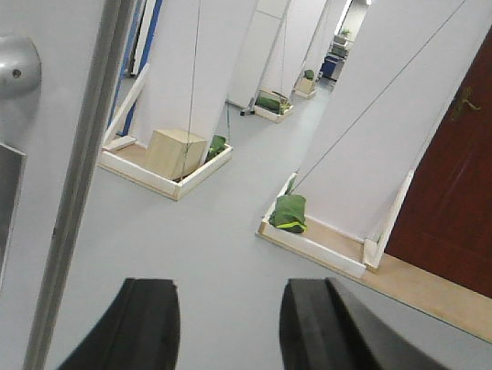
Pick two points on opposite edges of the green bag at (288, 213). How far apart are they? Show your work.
Actual size ≈ 18.5 cm
Edge pixels: (272, 213), (304, 213)
Size in pixels = 304 − 272 = 32 px
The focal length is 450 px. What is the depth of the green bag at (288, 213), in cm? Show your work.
Depth = focal length × actual size / size in pixels = 450 × 18.5 / 32 = 260.2 cm
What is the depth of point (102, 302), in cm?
163.9
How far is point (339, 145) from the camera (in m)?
2.740
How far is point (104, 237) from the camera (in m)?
2.030
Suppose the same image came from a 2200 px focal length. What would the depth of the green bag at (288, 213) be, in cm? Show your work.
Depth = focal length × actual size / size in pixels = 2200 × 18.5 / 32 = 1271.9 cm
